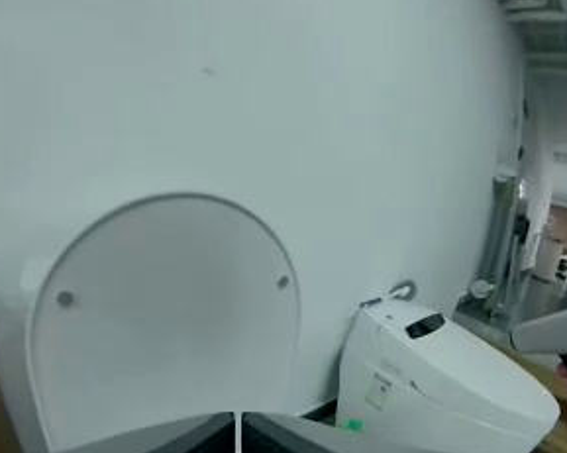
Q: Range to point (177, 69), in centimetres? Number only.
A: 48.6
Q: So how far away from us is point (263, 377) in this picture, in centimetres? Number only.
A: 40.9
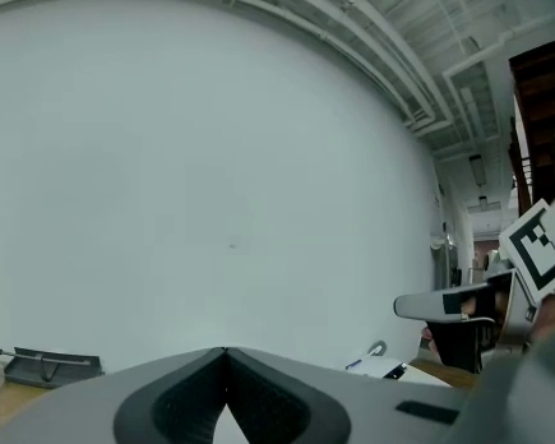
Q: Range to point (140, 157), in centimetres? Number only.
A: 48.1
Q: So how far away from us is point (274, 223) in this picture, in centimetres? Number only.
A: 70.4
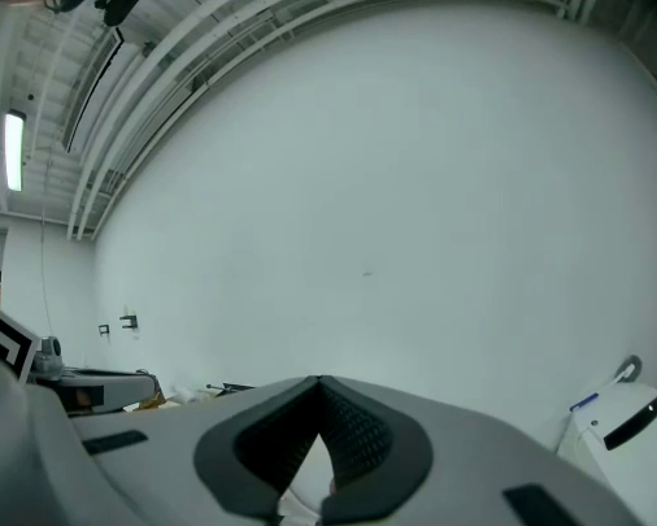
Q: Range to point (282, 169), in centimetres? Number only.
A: 70.2
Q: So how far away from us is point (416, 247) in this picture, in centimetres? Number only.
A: 51.9
